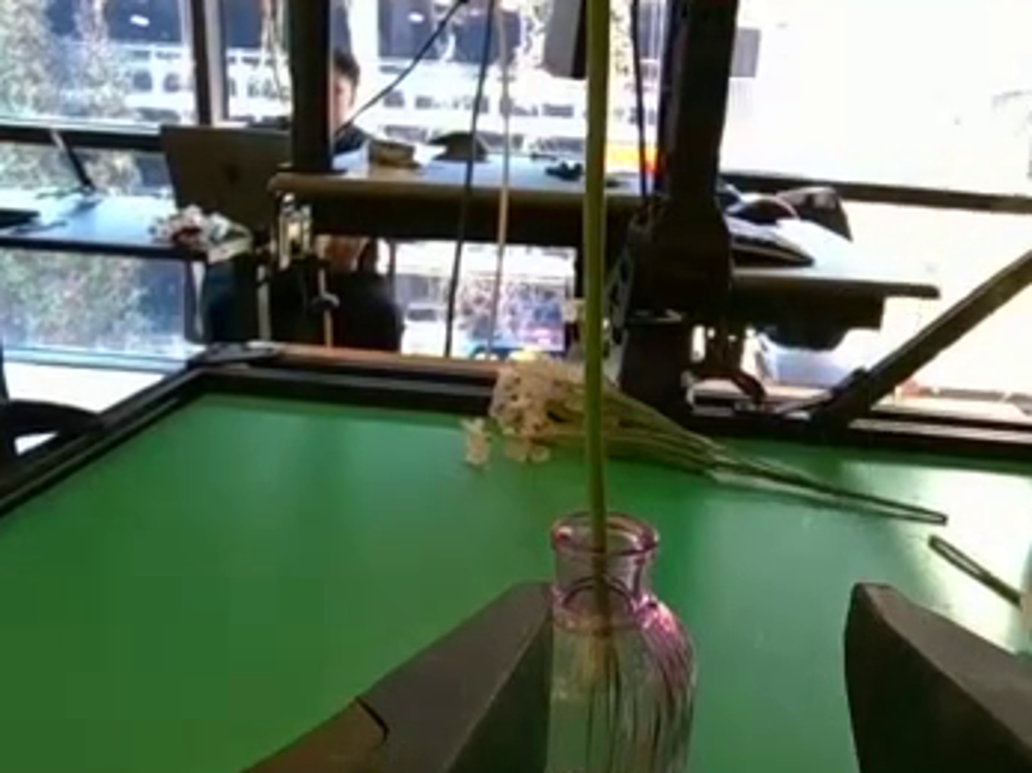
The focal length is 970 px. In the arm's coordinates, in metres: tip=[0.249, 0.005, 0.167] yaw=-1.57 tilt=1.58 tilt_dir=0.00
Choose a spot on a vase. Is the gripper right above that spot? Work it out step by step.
Vase: pixel (605, 744)
Spot straight below the gripper: below the picture
Gap right in the picture ≈ -0.007 m
Gap up in the picture ≈ 0.105 m
Picture right, in the arm's axes = (cos(yaw), sin(yaw)) = (cos(-1.57), sin(-1.57)) = (0.001, -1.000)
Picture up, in the arm's axes = (-sin(yaw), cos(yaw)) = (1.000, 0.001)
Move = gap right * picture right + gap up * picture up = -0.007 * (0.001, -1.000) + 0.105 * (1.000, 0.001) = (0.105, 0.007) m
Target = tip + move = (0.249, 0.005) + (0.105, 0.007) = (0.354, 0.012) m
Length of the move = sqrt(0.105^2 + 0.007^2) = 0.105 m
Lined up (within 0.02 m)? 0.105 >= 0.02, so no
